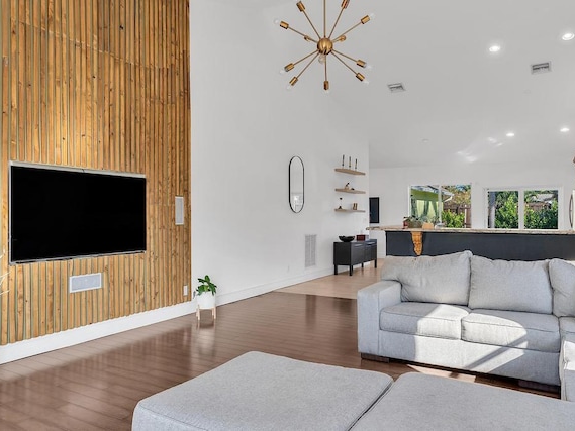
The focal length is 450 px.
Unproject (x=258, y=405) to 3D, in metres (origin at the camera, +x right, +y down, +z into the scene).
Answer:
(-0.11, 0.75, 1.75)

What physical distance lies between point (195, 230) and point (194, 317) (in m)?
1.09

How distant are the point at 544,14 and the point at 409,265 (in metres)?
3.96

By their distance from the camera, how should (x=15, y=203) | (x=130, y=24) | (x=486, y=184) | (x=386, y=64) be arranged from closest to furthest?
(x=15, y=203) < (x=130, y=24) < (x=386, y=64) < (x=486, y=184)

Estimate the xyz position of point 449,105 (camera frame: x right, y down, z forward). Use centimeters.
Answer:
(301, -205, 824)

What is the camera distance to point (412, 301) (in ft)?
12.7

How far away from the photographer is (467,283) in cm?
373

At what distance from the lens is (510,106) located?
312 inches

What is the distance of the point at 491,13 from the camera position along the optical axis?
5688 mm

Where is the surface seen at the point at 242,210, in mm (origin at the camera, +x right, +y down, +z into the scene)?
(-663, -74, 6526)

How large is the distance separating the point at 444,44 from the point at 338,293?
4.02 m

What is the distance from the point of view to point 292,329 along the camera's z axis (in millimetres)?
4715

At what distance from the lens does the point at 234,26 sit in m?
6.38

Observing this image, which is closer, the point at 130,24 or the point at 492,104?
the point at 130,24

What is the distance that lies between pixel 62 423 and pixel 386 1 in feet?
18.9

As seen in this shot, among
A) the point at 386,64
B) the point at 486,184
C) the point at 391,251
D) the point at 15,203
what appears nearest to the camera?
the point at 15,203

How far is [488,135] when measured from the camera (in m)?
9.39

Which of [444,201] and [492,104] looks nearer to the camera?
[492,104]

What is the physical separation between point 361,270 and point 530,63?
506 cm

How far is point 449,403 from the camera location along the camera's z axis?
1.74 m

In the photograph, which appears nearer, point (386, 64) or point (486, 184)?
point (386, 64)

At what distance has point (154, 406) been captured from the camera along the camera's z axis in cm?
182

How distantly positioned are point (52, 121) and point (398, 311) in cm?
347
